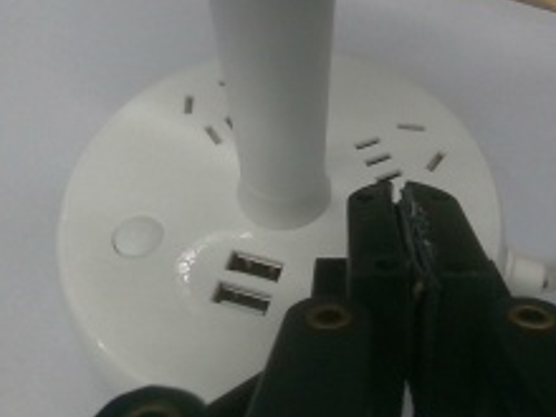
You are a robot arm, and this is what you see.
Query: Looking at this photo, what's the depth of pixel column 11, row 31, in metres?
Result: 0.232 m
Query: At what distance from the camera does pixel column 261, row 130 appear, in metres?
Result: 0.115 m
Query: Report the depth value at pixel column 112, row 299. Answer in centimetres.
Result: 13.2 cm
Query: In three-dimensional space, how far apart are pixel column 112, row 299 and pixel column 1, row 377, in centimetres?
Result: 4.6 cm
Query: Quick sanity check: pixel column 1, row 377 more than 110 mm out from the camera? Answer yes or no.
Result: Yes
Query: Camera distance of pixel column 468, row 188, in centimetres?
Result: 14.3 cm
